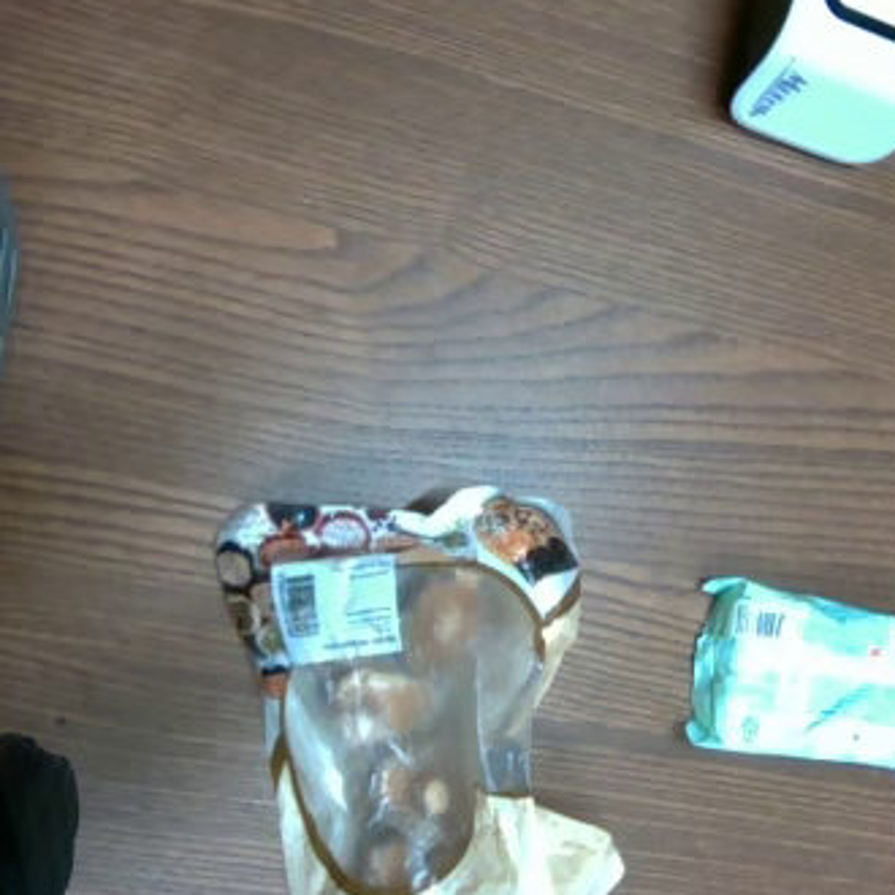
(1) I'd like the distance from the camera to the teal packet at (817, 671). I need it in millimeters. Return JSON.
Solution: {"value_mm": 395}
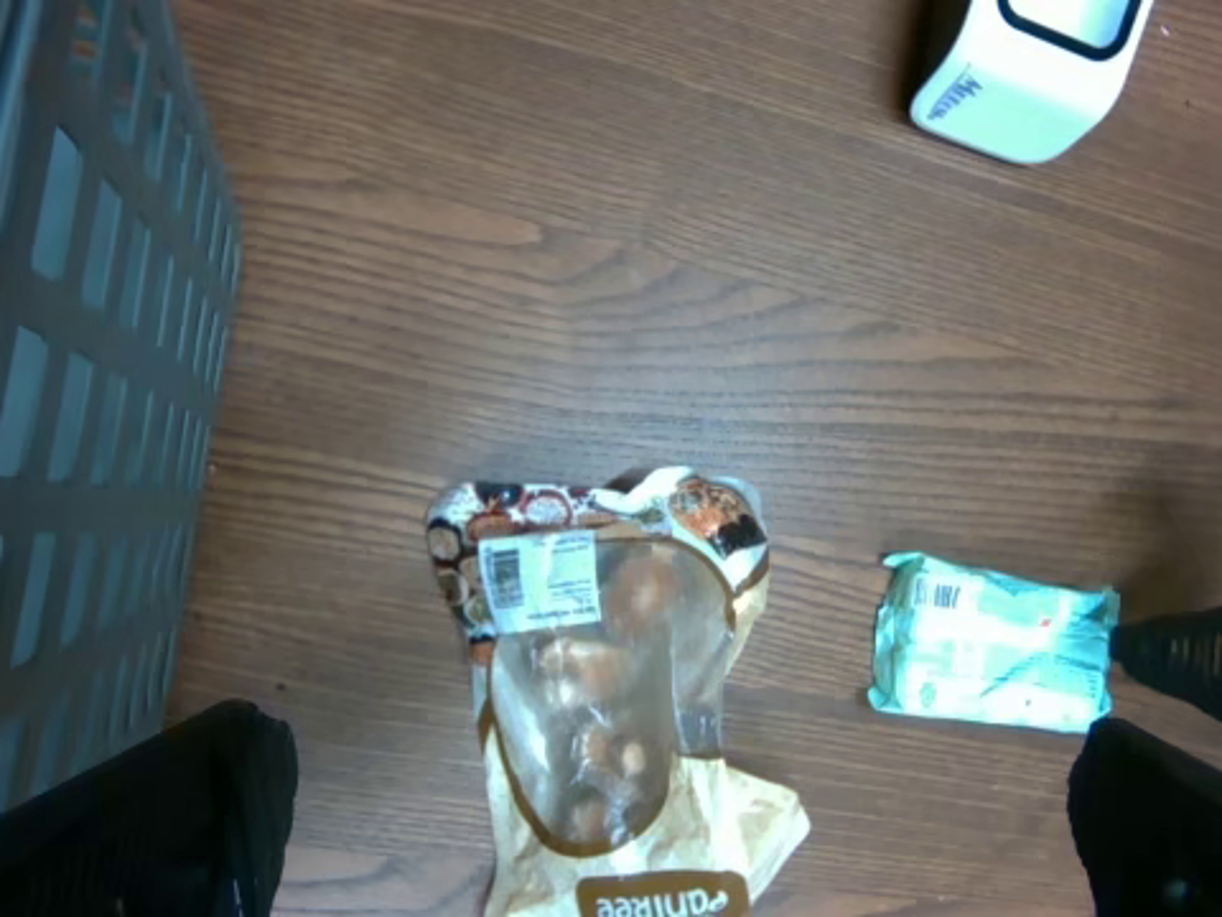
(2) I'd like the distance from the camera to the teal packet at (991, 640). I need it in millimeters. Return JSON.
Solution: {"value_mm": 395}
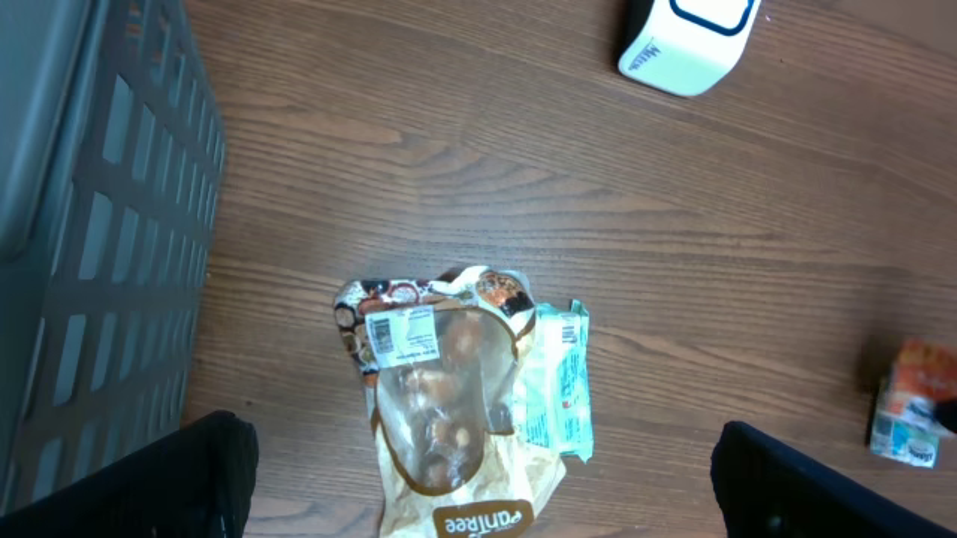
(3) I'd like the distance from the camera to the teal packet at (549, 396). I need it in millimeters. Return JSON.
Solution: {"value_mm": 373}
